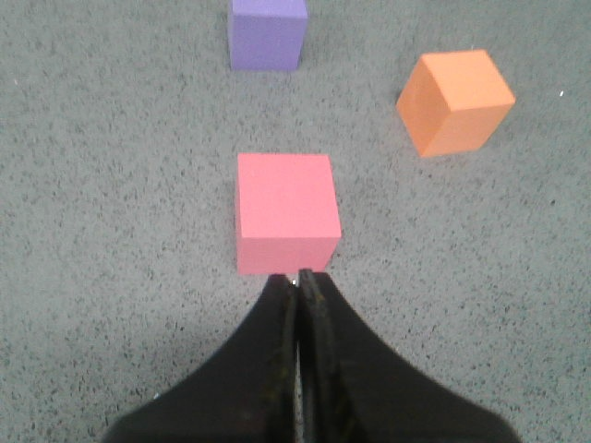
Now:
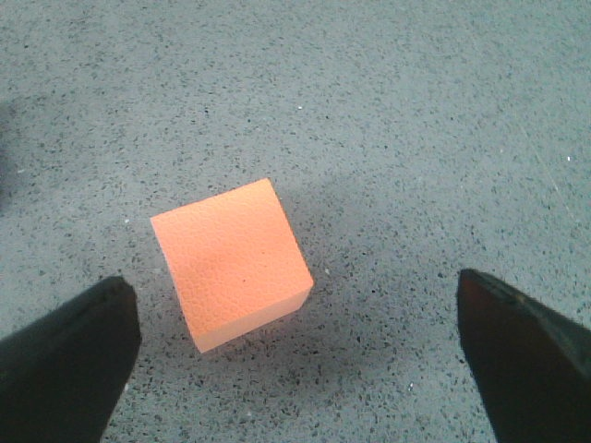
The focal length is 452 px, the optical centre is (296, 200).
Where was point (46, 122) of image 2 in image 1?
[317, 25]
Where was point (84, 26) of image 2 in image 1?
out of view
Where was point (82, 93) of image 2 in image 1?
[337, 14]
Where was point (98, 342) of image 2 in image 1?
on the gripper
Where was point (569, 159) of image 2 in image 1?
out of view
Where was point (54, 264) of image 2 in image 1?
[329, 95]
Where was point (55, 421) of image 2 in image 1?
on the gripper
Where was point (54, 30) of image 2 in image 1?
out of view
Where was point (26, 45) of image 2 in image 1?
out of view
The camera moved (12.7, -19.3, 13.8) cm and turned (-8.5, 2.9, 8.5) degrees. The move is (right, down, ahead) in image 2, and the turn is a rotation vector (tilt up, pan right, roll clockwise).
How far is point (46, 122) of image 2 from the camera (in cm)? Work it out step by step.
Same point in image 1: (317, 25)
Lens distortion: small
With the camera's turn undone = (317, 25) rotated by (8.5, -2.9, -8.5) degrees = (262, -57)
Parallax in x = 262 - 46 = 216 px
Pixels from centre = 262 - 296 = -34 px
Depth = (focal length · move right - pixels from centre · move ahead) / parallax = (452 · 12.7 - (-34) · 13.8) / 216 = (5740.4 - (-469.2)) / 216 = 6209.6 / 216 = 28.7 cm
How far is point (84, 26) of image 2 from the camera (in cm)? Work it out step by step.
Same point in image 1: out of view, so can't triangulate
Depth ≈ 32.4 cm
